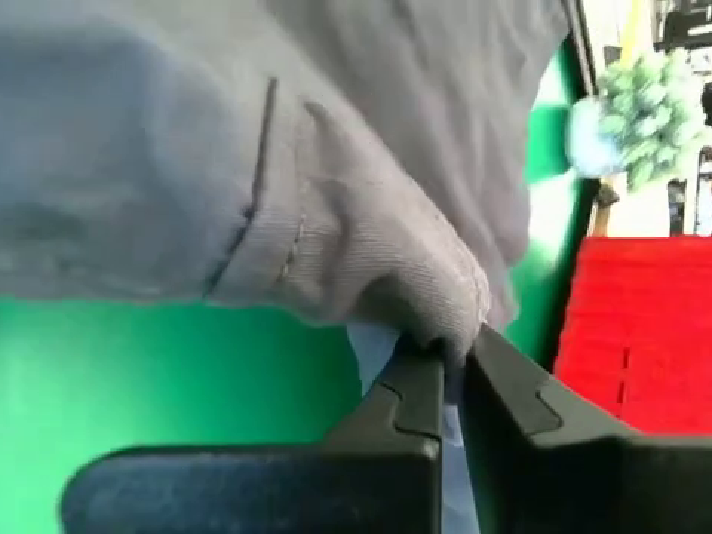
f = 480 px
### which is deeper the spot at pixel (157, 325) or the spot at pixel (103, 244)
the spot at pixel (157, 325)

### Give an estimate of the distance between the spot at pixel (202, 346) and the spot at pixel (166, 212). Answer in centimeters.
Just about 9.1 cm.

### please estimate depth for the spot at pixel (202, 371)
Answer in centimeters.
It's 18.3 cm away.

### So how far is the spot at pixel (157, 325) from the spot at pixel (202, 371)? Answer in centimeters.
Roughly 2.5 cm.

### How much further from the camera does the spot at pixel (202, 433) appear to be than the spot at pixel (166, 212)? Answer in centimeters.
The spot at pixel (202, 433) sits 7.7 cm further back.

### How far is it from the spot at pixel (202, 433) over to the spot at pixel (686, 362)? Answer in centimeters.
~39.6 cm

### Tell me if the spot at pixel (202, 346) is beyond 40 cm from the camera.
no

